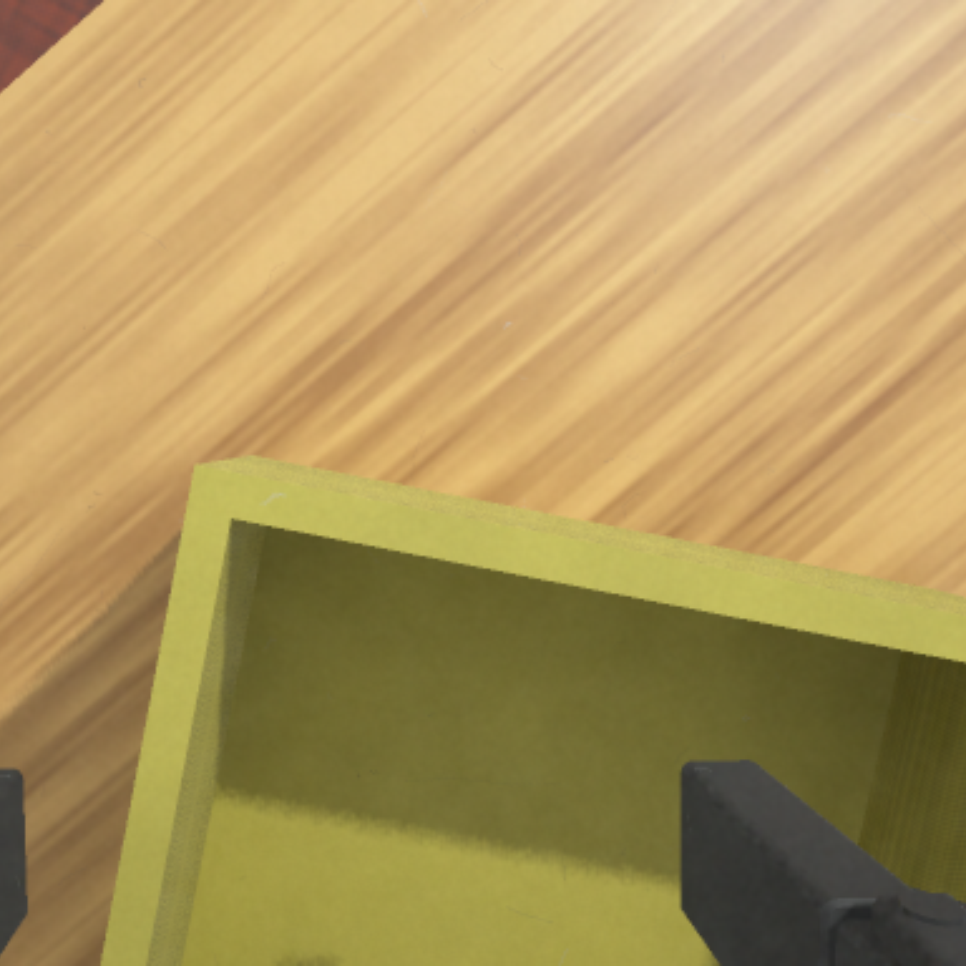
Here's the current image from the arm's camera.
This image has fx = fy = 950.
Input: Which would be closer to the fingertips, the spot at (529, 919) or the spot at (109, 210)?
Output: The spot at (529, 919) is nearer.
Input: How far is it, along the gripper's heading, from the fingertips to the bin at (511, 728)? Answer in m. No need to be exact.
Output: 0.08 m.
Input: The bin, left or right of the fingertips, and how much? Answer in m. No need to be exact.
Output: Roughly 0.03 m to the right.
